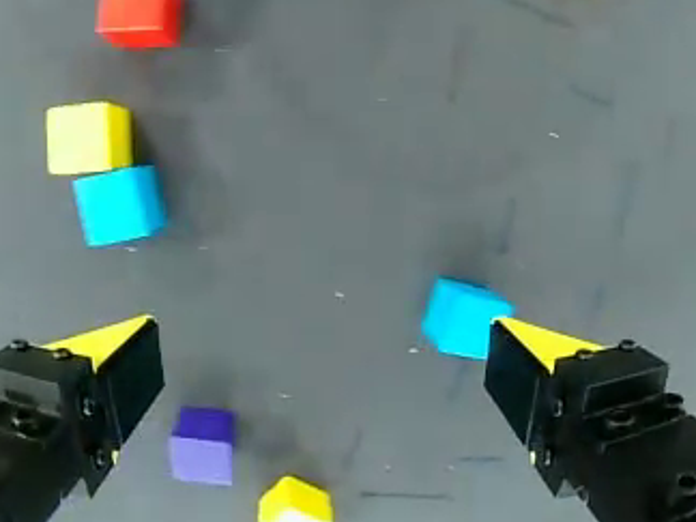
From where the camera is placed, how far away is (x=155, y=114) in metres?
0.197

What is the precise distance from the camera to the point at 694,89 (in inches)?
9.18

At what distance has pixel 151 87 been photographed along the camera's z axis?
0.194m

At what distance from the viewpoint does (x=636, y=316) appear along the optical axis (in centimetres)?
26.0

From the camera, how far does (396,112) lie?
21.2cm

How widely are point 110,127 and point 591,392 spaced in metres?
0.193

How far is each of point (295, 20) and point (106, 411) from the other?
7.45 inches

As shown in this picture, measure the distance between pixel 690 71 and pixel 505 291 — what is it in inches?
8.15

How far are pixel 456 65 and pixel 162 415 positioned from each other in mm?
247

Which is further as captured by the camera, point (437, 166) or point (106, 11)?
point (437, 166)

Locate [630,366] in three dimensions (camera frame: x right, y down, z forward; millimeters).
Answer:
(52, 22, 72)

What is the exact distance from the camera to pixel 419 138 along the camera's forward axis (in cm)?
21.6

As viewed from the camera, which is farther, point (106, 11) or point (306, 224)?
point (306, 224)

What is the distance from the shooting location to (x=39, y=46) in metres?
0.180

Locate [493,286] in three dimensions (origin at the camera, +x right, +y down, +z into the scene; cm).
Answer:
(7.8, 1.6, 23.8)

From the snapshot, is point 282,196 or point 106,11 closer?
point 106,11

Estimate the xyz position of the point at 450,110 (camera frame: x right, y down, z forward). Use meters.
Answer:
(0.052, -0.074, 0.215)

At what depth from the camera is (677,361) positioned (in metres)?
0.277

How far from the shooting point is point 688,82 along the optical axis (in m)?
0.231

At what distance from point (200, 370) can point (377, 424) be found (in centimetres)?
10.0

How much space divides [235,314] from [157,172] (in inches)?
3.13
